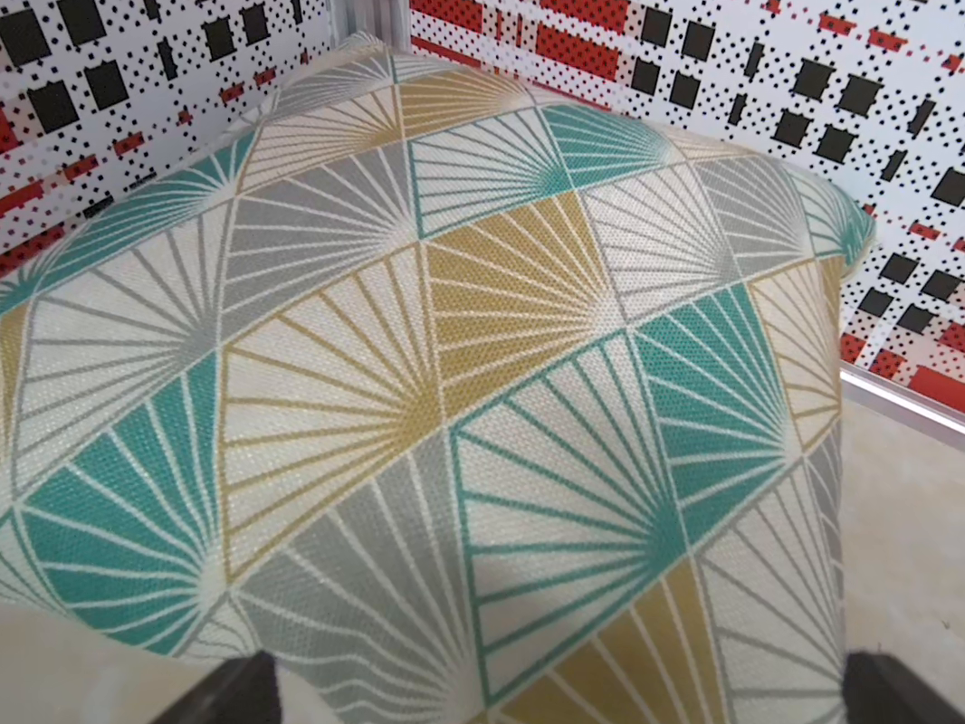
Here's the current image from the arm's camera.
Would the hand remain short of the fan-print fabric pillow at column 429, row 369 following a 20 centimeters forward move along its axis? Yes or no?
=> no
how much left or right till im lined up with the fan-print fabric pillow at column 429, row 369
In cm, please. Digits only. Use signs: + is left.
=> +4.0
